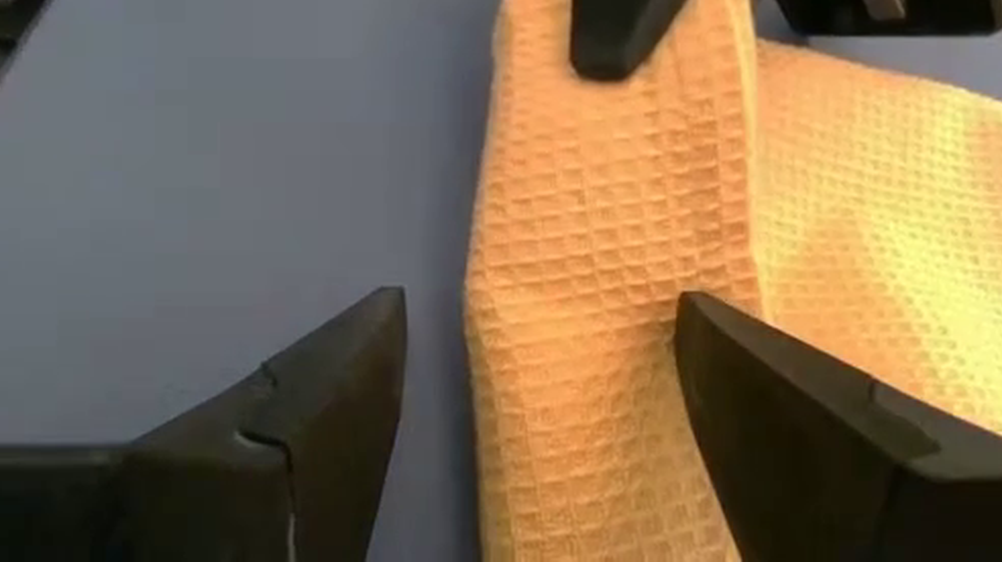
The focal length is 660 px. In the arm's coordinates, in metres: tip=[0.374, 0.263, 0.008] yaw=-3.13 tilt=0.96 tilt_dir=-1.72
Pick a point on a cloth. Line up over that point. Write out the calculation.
Cloth: at (895, 208)
Spot straight below the gripper: (539, 318)
Offset right in the picture ≈ 0.095 m
Offset up in the picture ≈ 0.041 m
Picture right, in the arm's axes = (cos(yaw), sin(yaw)) = (cos(-3.13), sin(-3.13)) = (-1.000, -0.012)
Picture up, in the arm's axes = (-sin(yaw), cos(yaw)) = (0.012, -1.000)
Move = offset right · picture right + offset up · picture up = 0.095 · (-1.000, -0.012) + 0.041 · (0.012, -1.000) = (-0.095, -0.042) m
Target = tip + move = (0.374, 0.263) + (-0.095, -0.042) = (0.279, 0.221) m
Distance to move = √((-0.095)² + (-0.042)²) = 0.104 m
Already lined up (within 0.02 m)? 0.104 ≥ 0.02, so no
